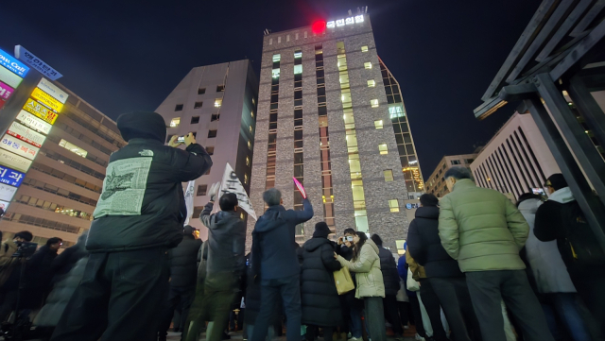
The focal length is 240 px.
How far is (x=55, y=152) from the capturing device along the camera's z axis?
37.8 metres

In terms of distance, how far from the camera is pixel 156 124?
7.55ft

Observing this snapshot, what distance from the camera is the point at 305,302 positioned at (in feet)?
11.8

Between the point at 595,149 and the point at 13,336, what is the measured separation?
25.8 ft

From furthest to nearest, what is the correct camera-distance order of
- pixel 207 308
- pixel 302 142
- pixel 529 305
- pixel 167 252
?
1. pixel 302 142
2. pixel 207 308
3. pixel 529 305
4. pixel 167 252

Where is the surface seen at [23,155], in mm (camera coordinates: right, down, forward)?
(-20380, -1103, 17516)

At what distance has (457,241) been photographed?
2.65m

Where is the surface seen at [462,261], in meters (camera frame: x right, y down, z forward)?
(1.74, 0.98, 2.60)

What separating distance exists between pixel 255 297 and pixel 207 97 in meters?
29.8

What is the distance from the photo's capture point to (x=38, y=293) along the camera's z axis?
4.13 m

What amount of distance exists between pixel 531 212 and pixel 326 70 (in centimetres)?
2571

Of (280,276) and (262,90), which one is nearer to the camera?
(280,276)

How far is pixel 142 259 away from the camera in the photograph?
1.69 m

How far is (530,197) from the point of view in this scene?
3.51 meters

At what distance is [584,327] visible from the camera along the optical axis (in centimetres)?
272

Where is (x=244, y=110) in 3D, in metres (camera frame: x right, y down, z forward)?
(-6.95, -7.12, 28.70)

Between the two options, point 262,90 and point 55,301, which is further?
point 262,90

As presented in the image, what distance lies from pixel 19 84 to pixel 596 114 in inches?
1056

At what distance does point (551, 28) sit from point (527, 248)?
2.90 meters

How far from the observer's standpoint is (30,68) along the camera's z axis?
16781 millimetres

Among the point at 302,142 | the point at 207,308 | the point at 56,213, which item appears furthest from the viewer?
the point at 56,213

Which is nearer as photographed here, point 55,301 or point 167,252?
point 167,252

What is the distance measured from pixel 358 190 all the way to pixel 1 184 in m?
25.2
